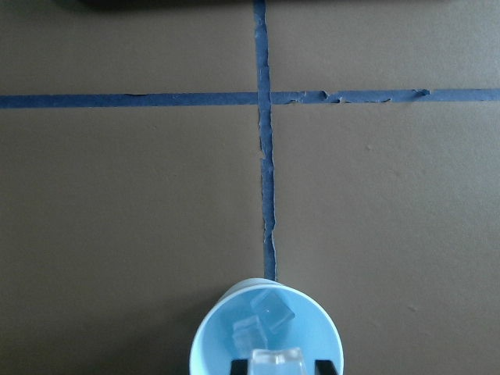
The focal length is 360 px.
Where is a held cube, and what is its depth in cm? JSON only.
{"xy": [276, 361], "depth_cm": 15.9}
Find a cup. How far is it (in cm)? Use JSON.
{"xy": [205, 344], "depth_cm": 21.7}
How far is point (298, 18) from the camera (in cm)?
28.4
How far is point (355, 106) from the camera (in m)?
0.281
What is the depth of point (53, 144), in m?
0.264
